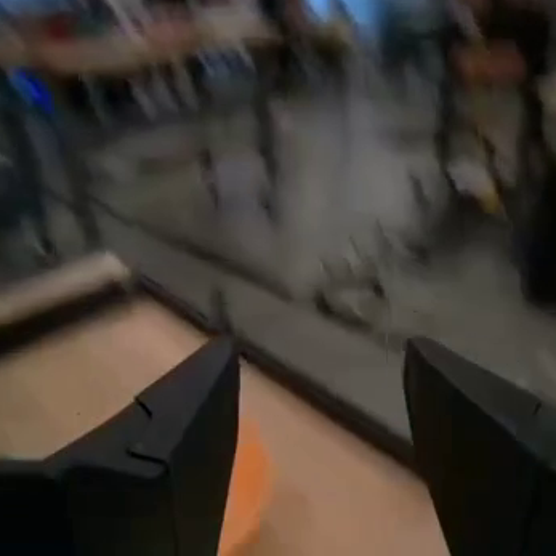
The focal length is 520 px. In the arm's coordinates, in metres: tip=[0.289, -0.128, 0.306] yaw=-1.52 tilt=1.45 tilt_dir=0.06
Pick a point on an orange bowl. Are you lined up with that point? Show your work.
Orange bowl: pixel (247, 476)
Where the gripper would land if lowered vertically: below the picture
Offset right in the picture ≈ -0.046 m
Offset up in the picture ≈ 0.206 m
Picture right, in the arm's axes = (cos(yaw), sin(yaw)) = (cos(-1.52), sin(-1.52)) = (0.051, -0.999)
Picture up, in the arm's axes = (-sin(yaw), cos(yaw)) = (0.999, 0.051)
Move = offset right * picture right + offset up * picture up = -0.046 * (0.051, -0.999) + 0.206 * (0.999, 0.051) = (0.203, 0.056) m
Goal = tip + move = (0.289, -0.128) + (0.203, 0.056) = (0.492, -0.072) m
Length of the move = sqrt(0.203^2 + 0.056^2) = 0.211 m
Lined up (within 0.02 m)? 0.211 >= 0.02, so no
